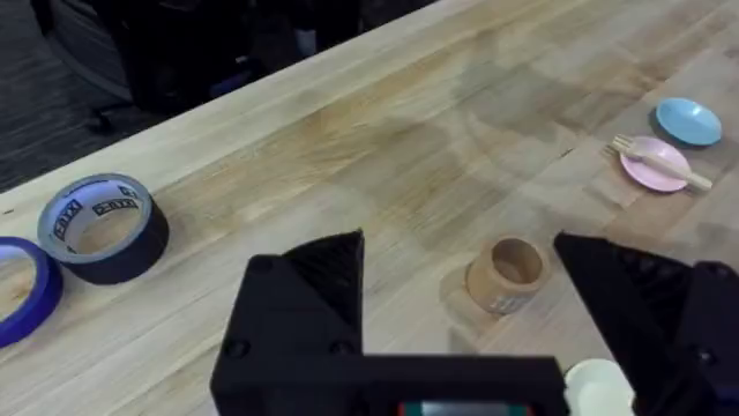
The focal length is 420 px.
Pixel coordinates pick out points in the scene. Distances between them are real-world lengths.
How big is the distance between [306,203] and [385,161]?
0.105 metres

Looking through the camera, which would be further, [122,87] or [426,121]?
[122,87]

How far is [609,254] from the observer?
0.154m

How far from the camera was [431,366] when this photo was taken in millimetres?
95

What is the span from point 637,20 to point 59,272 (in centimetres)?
83.8

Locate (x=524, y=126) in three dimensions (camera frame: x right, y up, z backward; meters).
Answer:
(0.198, 0.107, -0.525)

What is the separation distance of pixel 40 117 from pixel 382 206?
1.728 meters

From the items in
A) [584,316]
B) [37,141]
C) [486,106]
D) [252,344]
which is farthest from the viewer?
[37,141]

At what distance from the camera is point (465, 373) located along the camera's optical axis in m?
0.092

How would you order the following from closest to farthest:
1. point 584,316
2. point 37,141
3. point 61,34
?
point 584,316 → point 61,34 → point 37,141

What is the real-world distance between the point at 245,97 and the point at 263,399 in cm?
48.1

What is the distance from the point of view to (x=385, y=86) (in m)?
0.550

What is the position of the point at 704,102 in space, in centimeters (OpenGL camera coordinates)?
(45.6, 14.8, -56.6)

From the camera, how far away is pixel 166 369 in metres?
0.354

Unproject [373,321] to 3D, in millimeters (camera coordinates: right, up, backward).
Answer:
(7, -100, -385)

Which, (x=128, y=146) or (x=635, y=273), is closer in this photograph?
(x=635, y=273)

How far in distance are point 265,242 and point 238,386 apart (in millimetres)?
330

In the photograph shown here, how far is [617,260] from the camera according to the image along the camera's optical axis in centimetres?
15.0

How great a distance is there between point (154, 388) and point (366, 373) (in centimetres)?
32.3

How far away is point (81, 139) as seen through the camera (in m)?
1.550

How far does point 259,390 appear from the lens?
0.327 feet

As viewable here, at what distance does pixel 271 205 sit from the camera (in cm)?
44.5

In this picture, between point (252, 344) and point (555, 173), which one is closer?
point (252, 344)
